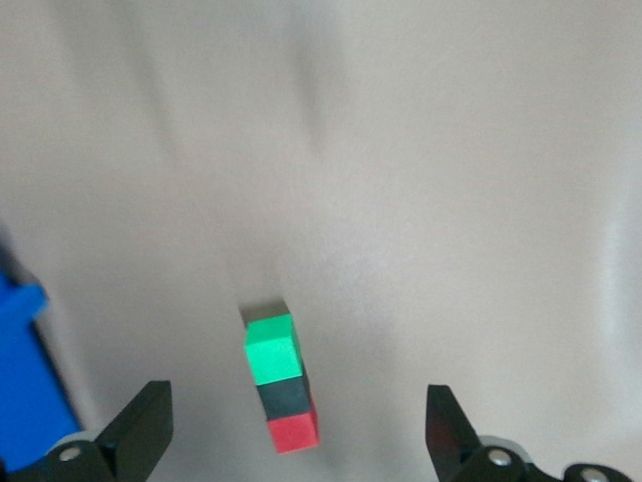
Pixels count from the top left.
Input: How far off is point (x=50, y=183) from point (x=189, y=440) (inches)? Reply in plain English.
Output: That's roughly 8.9 in.
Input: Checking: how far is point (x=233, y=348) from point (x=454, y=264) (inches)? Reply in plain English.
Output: 6.8 in or so.
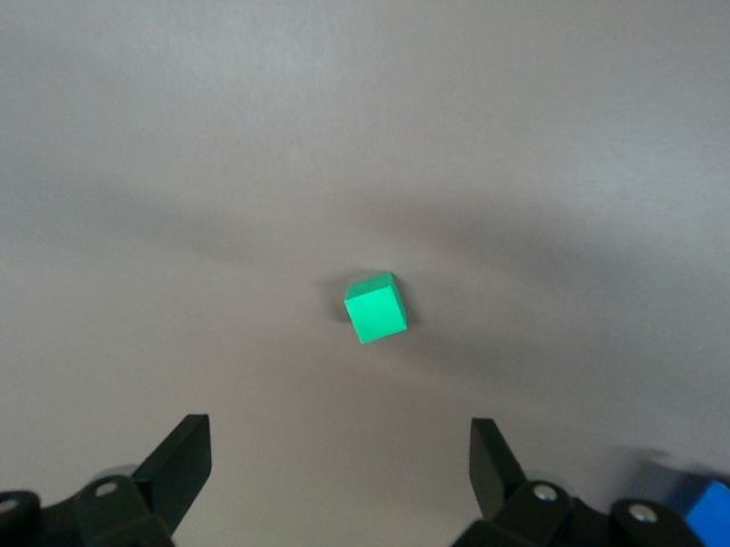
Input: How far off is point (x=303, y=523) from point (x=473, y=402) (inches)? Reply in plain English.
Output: That's roughly 7.5 in.
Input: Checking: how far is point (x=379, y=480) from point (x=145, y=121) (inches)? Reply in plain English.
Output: 12.8 in or so.
